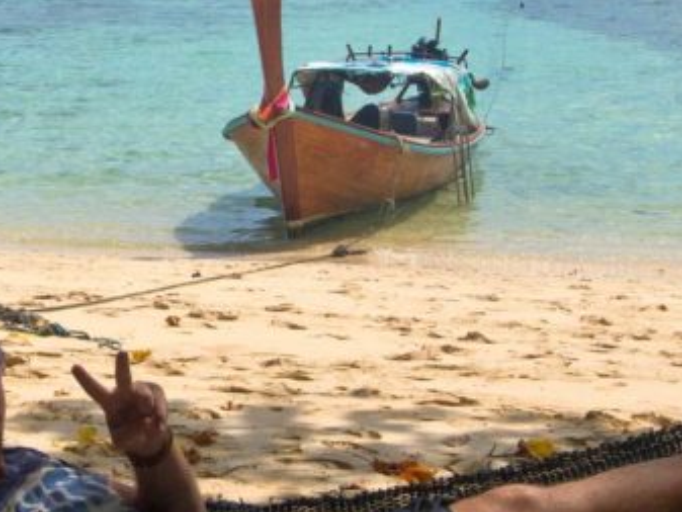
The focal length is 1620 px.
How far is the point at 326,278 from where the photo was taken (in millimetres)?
8401

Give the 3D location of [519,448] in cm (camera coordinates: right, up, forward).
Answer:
(46, -50, 426)

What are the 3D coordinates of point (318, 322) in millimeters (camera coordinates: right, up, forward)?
(-92, -270, 6528)

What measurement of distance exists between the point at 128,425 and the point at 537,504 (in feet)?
2.28

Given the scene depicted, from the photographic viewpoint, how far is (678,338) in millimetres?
6372

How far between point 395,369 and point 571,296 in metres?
2.45

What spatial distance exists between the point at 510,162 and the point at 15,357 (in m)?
9.71

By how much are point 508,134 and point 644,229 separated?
558 centimetres

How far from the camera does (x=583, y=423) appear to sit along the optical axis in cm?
467

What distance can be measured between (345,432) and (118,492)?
1961mm

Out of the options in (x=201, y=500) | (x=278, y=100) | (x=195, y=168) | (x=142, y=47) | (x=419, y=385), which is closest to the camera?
(x=201, y=500)

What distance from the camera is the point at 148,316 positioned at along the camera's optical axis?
6537mm

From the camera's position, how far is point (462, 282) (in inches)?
331

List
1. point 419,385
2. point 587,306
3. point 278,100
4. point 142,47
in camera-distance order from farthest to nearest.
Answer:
point 142,47
point 278,100
point 587,306
point 419,385

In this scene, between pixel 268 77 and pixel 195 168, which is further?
pixel 195 168

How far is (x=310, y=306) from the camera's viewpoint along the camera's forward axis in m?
7.05

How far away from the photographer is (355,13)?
118 feet

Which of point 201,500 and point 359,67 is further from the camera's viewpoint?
point 359,67

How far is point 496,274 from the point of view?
927 cm

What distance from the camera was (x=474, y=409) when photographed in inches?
189

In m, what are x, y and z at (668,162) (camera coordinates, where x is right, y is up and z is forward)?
(2.82, 0.80, 14.23)

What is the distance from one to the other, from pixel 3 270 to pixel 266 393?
381 centimetres
